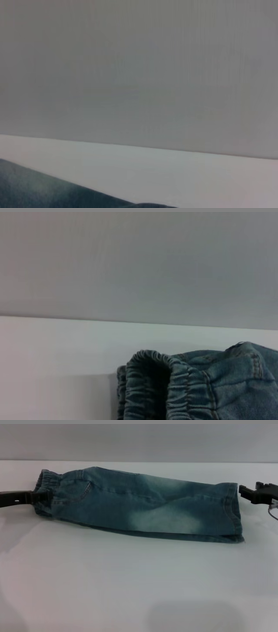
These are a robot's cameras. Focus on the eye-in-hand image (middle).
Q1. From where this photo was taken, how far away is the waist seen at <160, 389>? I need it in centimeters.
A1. Maybe 23 centimeters.

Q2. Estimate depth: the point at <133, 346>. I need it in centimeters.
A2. 33 centimeters from the camera.

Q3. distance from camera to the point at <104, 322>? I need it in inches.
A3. 14 inches.

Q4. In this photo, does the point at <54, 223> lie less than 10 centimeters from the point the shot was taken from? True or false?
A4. false

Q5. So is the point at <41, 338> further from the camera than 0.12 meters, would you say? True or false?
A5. true

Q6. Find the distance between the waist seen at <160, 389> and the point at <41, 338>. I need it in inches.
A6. Somewhere around 6 inches.

